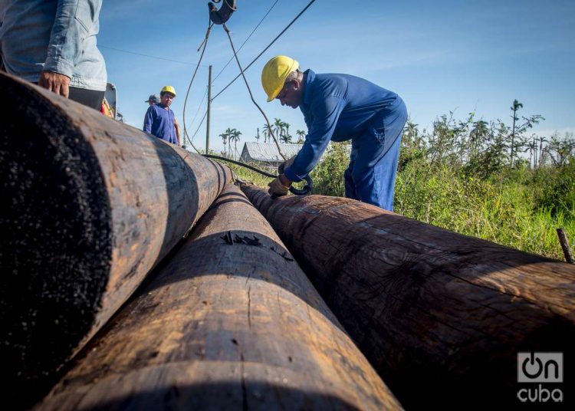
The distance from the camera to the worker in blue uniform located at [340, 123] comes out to 2220 millimetres.
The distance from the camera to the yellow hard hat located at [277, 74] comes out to 2188 millimetres.
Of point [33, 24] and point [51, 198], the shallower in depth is point [51, 198].
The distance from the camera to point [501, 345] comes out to 778 millimetres.
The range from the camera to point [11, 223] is 735 millimetres.
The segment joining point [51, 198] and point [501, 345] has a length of 923 millimetres.
